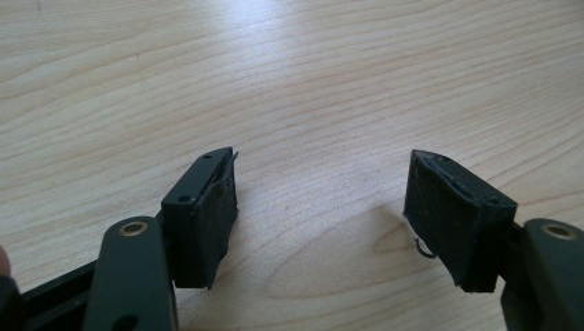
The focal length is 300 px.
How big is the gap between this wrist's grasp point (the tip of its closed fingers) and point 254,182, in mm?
24

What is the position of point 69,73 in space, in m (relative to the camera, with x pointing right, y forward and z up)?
(-0.099, 0.132, 0.041)

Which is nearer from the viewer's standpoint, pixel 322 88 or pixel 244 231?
pixel 244 231

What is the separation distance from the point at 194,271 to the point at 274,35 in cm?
12.4

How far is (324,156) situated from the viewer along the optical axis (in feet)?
0.397

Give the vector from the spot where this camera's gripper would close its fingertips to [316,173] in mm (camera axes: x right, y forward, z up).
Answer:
(0, 4, 5)

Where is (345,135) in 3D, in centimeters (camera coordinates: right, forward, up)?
(2.2, 12.6, 1.3)

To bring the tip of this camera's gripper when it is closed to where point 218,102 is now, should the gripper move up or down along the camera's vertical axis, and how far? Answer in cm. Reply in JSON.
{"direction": "up", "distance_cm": 3.5}

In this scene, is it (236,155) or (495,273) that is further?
(236,155)

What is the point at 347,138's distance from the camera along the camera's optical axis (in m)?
0.126

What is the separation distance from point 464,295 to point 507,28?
15.1 centimetres

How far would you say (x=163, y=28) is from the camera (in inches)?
5.86

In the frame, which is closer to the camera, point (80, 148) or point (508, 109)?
point (80, 148)

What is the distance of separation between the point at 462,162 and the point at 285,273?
85 mm

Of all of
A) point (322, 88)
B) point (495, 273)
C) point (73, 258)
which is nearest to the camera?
point (495, 273)

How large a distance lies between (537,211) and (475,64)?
0.257 ft

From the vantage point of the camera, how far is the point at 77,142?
11.7cm

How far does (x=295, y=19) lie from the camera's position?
0.158 meters

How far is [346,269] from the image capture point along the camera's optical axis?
101mm

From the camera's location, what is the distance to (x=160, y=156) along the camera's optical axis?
0.381 feet

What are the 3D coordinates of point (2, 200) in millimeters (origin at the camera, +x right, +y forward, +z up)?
(-102, 105, -12)

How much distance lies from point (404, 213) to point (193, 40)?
125 mm

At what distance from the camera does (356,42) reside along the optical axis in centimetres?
15.3

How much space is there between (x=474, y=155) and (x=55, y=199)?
0.164m

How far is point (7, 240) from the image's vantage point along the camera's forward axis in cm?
9.9

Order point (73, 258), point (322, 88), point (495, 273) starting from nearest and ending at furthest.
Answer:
point (495, 273), point (73, 258), point (322, 88)

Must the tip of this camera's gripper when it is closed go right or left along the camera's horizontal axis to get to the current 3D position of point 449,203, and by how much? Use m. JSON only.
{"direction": "right", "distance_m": 0.029}
